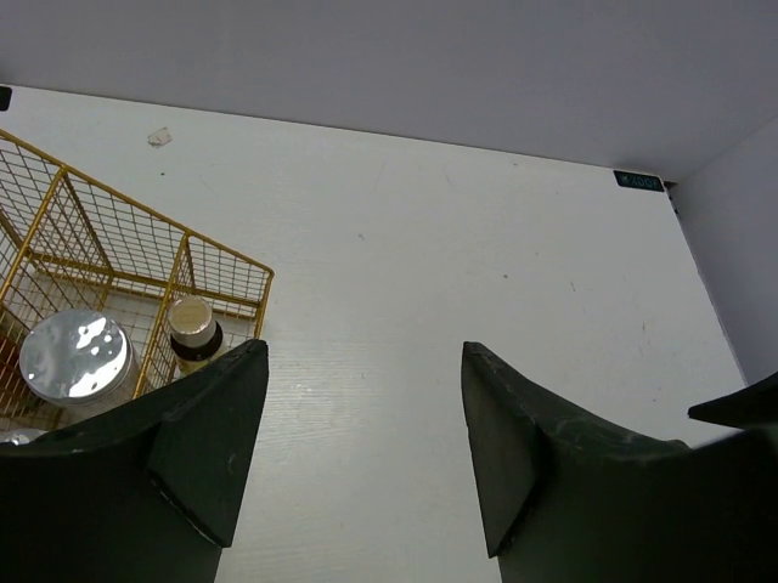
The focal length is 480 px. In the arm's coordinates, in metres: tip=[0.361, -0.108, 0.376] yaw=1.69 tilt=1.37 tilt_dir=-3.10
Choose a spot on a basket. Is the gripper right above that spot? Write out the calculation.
Basket: at (125, 243)
Going straight down, the gripper lands at: (243, 476)
Error right in the picture ≈ -0.151 m
Error up in the picture ≈ 0.221 m
Picture right, in the arm's axes = (cos(yaw), sin(yaw)) = (cos(1.69), sin(1.69)) = (-0.119, 0.993)
Picture up, in the arm's axes = (-sin(yaw), cos(yaw)) = (-0.993, -0.119)
Move = error right * picture right + error up * picture up = -0.151 * (-0.119, 0.993) + 0.221 * (-0.993, -0.119) = (-0.201, -0.176) m
Target = tip + move = (0.361, -0.108) + (-0.201, -0.176) = (0.160, -0.284) m
Distance to move = sqrt((-0.201)^2 + (-0.176)^2) = 0.267 m
Lined up (within 0.02 m)? 0.267 >= 0.02, so no
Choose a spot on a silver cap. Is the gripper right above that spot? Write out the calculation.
Silver cap: at (77, 355)
Going straight down, the gripper lands at: (243, 476)
Error right in the picture ≈ -0.122 m
Error up in the picture ≈ 0.044 m
Picture right, in the arm's axes = (cos(yaw), sin(yaw)) = (cos(1.69), sin(1.69)) = (-0.119, 0.993)
Picture up, in the arm's axes = (-sin(yaw), cos(yaw)) = (-0.993, -0.119)
Move = error right * picture right + error up * picture up = -0.122 * (-0.119, 0.993) + 0.044 * (-0.993, -0.119) = (-0.029, -0.126) m
Target = tip + move = (0.361, -0.108) + (-0.029, -0.126) = (0.332, -0.234) m
Distance to move = sqrt((-0.029)^2 + (-0.126)^2) = 0.129 m
Lined up (within 0.02 m)? 0.129 >= 0.02, so no
